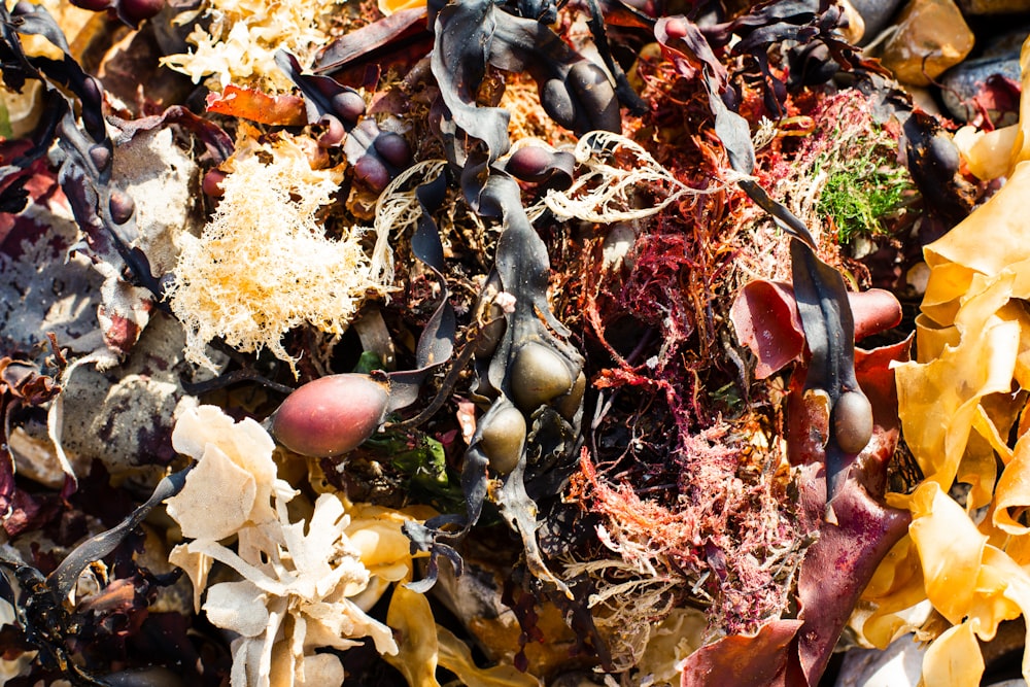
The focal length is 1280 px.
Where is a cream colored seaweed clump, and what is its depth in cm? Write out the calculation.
Position in the image: (269, 255)
Endpoints: (209, 367), (306, 140)
Apparent size = sqrt((306 - 209)^2 + (367 - 140)^2) = 247 px
Real size: about 6.1 cm
Distance from the camera = focal length * real size / apparent size = 1280 * 6.1 / 247 = 31.6 cm
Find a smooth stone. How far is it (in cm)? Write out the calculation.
Position in the image: (976, 84)
Endpoints: (940, 91), (1018, 87)
Apparent size = sqrt((1018 - 940)^2 + (91 - 87)^2) = 78 px
Real size: about 2.3 cm
Distance from the camera = focal length * real size / apparent size = 1280 * 2.3 / 78 = 37.7 cm
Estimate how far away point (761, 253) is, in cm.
33.4
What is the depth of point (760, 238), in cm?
33.6
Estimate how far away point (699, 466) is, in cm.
31.7
